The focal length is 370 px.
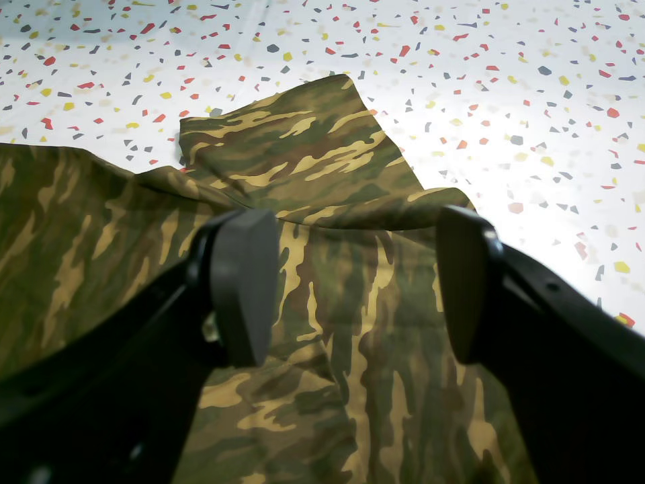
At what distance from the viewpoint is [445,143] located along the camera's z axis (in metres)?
0.355

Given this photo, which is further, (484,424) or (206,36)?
(206,36)

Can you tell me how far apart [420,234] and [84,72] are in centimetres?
39.0

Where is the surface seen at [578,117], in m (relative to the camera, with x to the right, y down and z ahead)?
(0.260, -0.126, 0.351)

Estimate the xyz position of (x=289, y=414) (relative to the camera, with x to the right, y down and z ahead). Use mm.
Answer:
(-22, 117, 253)

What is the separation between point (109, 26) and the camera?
0.434 m

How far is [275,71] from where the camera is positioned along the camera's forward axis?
0.401 meters

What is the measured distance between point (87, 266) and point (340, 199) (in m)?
0.212

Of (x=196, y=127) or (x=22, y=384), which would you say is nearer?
(x=22, y=384)

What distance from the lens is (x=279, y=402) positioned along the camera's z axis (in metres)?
0.257

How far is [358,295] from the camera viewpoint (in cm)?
28.7

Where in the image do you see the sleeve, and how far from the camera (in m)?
(304, 154), 0.347 m

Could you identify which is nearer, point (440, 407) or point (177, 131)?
point (440, 407)

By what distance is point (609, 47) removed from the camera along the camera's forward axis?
386 mm

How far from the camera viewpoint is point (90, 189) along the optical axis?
337mm

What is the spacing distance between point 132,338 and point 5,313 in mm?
312

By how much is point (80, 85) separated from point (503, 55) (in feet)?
1.487

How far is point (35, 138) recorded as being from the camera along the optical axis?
1.257 feet
